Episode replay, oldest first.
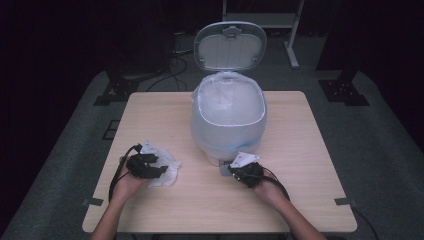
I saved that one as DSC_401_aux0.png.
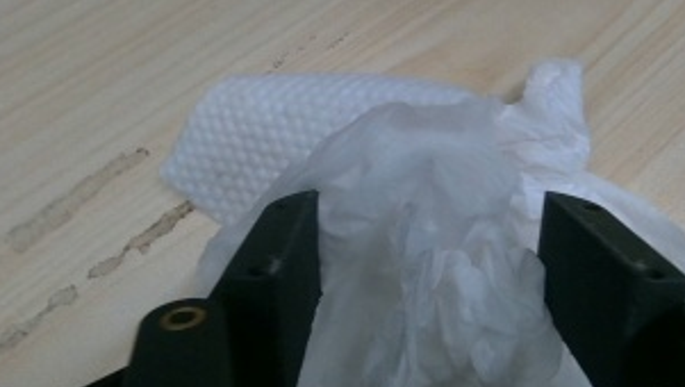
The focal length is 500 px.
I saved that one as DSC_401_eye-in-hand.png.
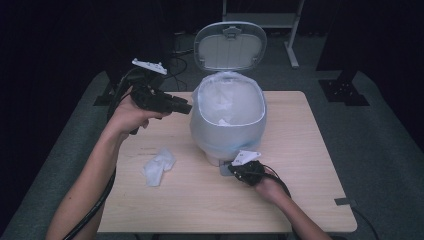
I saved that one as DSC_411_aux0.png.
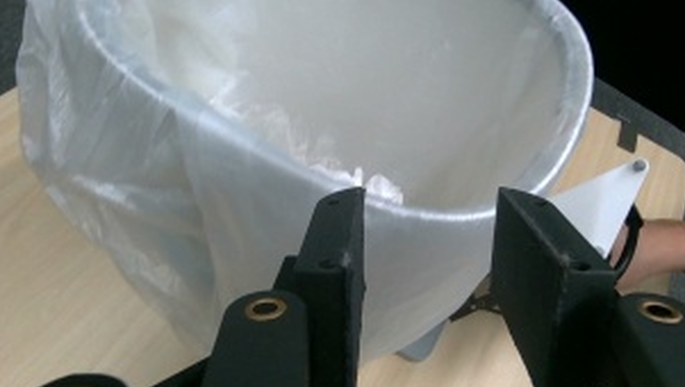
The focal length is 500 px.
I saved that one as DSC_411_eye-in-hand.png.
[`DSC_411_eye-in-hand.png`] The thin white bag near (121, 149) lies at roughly 0.181m from the camera.
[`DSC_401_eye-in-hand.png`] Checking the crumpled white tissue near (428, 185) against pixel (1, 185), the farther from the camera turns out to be pixel (1, 185).
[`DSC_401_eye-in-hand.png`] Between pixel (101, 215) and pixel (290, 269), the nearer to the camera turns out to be pixel (290, 269).
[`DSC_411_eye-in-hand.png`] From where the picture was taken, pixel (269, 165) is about 0.161m away.
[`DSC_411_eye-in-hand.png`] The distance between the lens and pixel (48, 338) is 0.350m.
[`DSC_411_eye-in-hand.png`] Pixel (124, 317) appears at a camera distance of 0.365m.
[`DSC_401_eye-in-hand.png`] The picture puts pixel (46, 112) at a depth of 0.161m.
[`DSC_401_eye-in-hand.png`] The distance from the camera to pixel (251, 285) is 0.070m.
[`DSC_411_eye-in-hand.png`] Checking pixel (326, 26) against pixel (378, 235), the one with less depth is pixel (378, 235).
